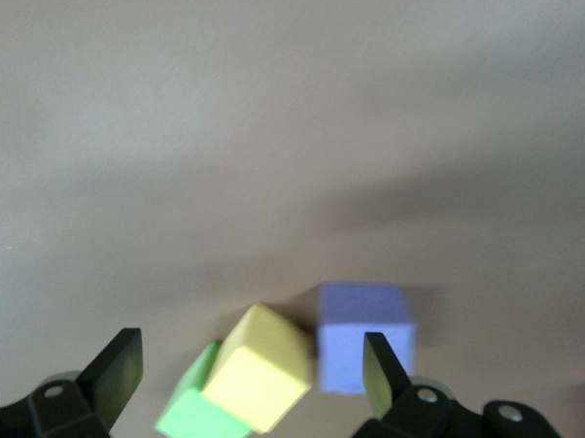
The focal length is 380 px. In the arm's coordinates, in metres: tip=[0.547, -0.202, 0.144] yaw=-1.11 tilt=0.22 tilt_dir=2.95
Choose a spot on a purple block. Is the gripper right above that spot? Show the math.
Purple block: pixel (355, 309)
Where the gripper would land: (289, 236)
Gap right in the image ≈ 0.051 m
Gap up in the image ≈ -0.041 m
Image right, in the arm's axes = (cos(yaw), sin(yaw)) = (cos(-1.11), sin(-1.11)) = (0.445, -0.896)
Image up, in the arm's axes = (-sin(yaw), cos(yaw)) = (0.896, 0.445)
Move = gap right × image right + gap up × image up = 0.051 × (0.445, -0.896) + (-0.041) × (0.896, 0.445) = (-0.014, -0.064) m
Goal = tip + move = (0.547, -0.202) + (-0.014, -0.064) = (0.533, -0.266) m
Length of the move = √((-0.014)² + (-0.064)²) = 0.066 m
Lined up (within 0.02 m)? 0.066 ≥ 0.02, so no
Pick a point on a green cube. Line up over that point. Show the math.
Green cube: pixel (189, 418)
Where the gripper would land: (289, 236)
Gap right in the image ≈ -0.077 m
Gap up in the image ≈ -0.138 m
Image right, in the arm's axes = (cos(yaw), sin(yaw)) = (cos(-1.11), sin(-1.11)) = (0.445, -0.896)
Image up, in the arm's axes = (-sin(yaw), cos(yaw)) = (0.896, 0.445)
Move = gap right × image right + gap up × image up = -0.077 × (0.445, -0.896) + (-0.138) × (0.896, 0.445) = (-0.158, 0.008) m
Goal = tip + move = (0.547, -0.202) + (-0.158, 0.008) = (0.389, -0.194) m
Length of the move = √((-0.158)² + 0.008²) = 0.158 m
Already lined up (within 0.02 m)? 0.158 ≥ 0.02, so no
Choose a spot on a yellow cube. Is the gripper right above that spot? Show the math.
Yellow cube: pixel (261, 374)
Where the gripper would land: (289, 236)
Gap right in the image ≈ -0.015 m
Gap up in the image ≈ -0.084 m
Image right, in the arm's axes = (cos(yaw), sin(yaw)) = (cos(-1.11), sin(-1.11)) = (0.445, -0.896)
Image up, in the arm's axes = (-sin(yaw), cos(yaw)) = (0.896, 0.445)
Move = gap right × image right + gap up × image up = -0.015 × (0.445, -0.896) + (-0.084) × (0.896, 0.445) = (-0.082, -0.024) m
Goal = tip + move = (0.547, -0.202) + (-0.082, -0.024) = (0.465, -0.226) m
Length of the move = √((-0.082)² + (-0.024)²) = 0.085 m
Lined up (within 0.02 m)? 0.085 ≥ 0.02, so no
